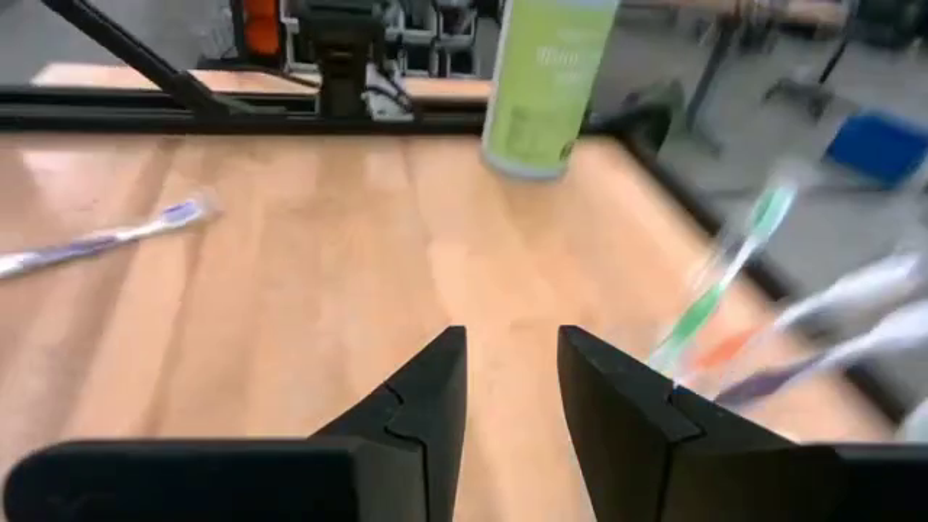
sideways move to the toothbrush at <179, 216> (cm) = left by 26.0
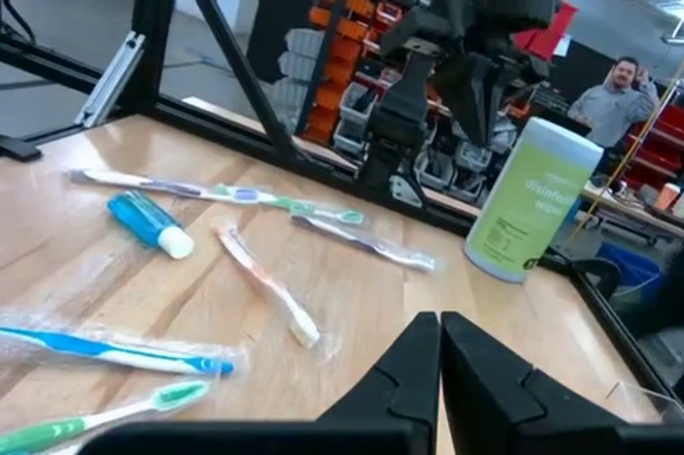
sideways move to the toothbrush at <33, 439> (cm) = left by 19.1
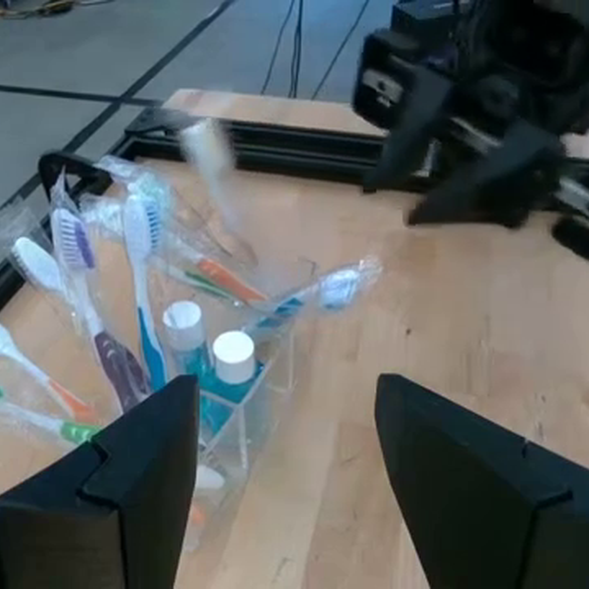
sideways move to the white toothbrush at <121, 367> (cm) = left by 6.6
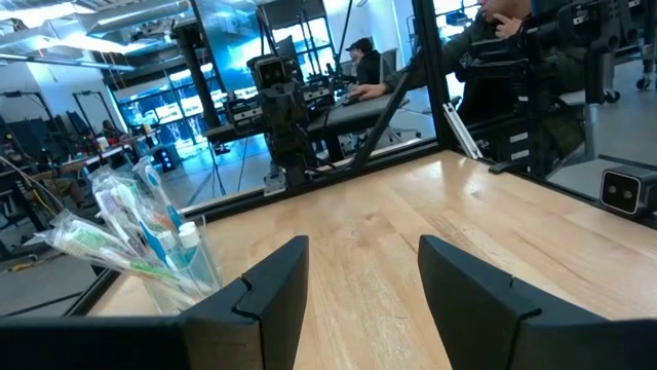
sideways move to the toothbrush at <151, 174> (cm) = left by 21.9
